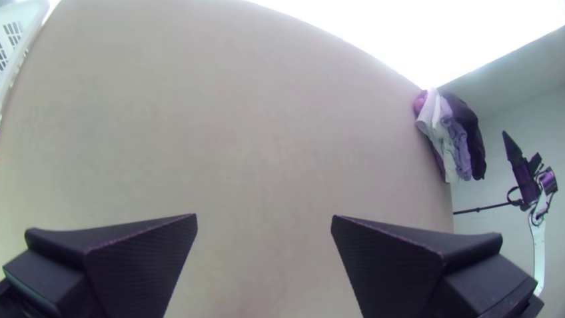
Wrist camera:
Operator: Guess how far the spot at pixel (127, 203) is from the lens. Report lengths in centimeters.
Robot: 21.5 cm
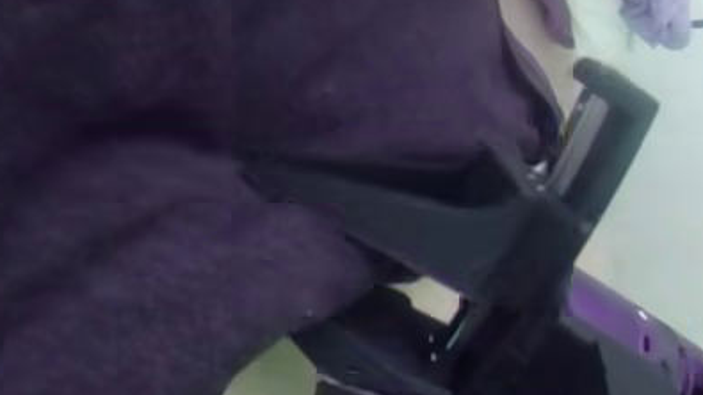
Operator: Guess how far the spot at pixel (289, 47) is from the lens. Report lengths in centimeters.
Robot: 16.6 cm
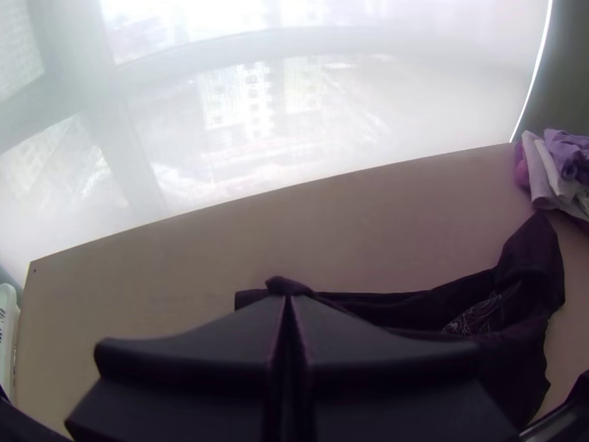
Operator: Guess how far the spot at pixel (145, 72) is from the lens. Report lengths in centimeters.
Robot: 42.0 cm
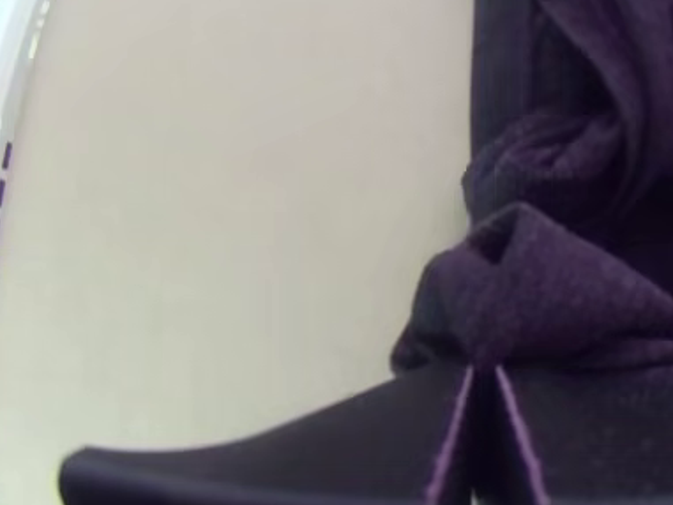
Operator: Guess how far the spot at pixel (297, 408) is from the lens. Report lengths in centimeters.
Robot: 21.4 cm
